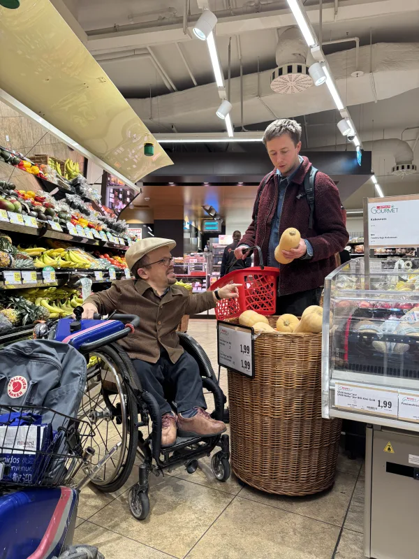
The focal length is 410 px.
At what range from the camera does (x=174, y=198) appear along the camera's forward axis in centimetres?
1172

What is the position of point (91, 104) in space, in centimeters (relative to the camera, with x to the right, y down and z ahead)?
(-100, -148, 342)

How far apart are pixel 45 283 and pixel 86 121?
1.55 m

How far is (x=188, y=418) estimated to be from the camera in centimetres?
186

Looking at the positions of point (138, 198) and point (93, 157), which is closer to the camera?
point (93, 157)

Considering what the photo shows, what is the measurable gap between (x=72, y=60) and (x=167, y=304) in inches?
73.9

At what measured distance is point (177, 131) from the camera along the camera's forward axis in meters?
9.57

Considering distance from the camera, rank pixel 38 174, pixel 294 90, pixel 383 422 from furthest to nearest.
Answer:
pixel 294 90 > pixel 38 174 > pixel 383 422

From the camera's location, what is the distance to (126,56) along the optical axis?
22.8 feet

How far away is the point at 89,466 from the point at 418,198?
170 cm

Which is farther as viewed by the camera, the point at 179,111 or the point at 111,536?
the point at 179,111

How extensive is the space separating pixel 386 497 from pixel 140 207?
1224 centimetres

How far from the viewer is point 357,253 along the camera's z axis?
8.46 metres

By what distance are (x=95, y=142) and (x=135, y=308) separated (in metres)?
2.62

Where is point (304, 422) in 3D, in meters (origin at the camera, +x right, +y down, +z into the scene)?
(0.43, 0.64, 1.82)

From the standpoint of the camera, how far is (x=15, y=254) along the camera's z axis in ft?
9.37

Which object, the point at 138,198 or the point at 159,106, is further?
the point at 138,198

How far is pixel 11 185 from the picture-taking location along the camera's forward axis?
2.99 metres

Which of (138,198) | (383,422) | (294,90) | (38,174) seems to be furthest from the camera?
(138,198)

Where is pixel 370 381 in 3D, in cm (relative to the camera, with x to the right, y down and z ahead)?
(52, 33, 130)

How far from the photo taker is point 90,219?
14.5 ft

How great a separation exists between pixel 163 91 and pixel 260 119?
210 cm

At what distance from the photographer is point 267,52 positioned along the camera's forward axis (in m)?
6.87
